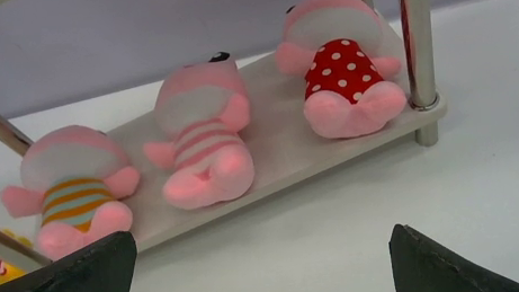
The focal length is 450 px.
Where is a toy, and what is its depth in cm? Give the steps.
Location: (331, 44)
Edges: (307, 0), (377, 130)
Span in the image = √((377 − 307)² + (130 − 0)²) = 148 px
Real span ≈ 15.5 cm
Distance from the camera = focal length × real span / span in the image = 450 × 15.5 / 148 = 47.1 cm
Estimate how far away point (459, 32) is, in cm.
58.1
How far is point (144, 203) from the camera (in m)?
0.503
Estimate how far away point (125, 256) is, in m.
0.141
